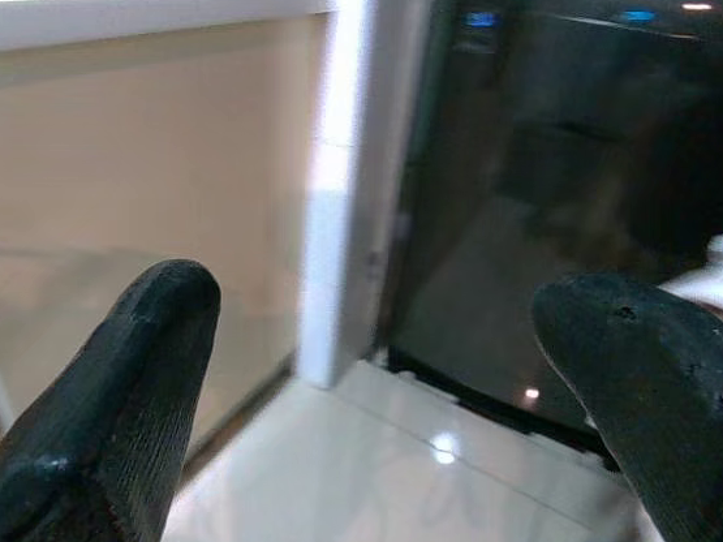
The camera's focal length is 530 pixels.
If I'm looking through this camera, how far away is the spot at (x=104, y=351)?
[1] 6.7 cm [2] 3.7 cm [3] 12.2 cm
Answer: 1
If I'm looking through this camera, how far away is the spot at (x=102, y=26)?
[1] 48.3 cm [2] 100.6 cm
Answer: 1
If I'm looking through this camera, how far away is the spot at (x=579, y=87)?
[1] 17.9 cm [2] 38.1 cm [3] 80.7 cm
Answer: 3
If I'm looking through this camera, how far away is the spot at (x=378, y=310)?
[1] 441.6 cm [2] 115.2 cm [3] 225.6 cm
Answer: 2
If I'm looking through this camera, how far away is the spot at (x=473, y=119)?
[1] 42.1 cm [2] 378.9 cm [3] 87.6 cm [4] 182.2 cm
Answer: 3
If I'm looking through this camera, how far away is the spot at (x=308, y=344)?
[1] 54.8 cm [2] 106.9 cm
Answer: 2
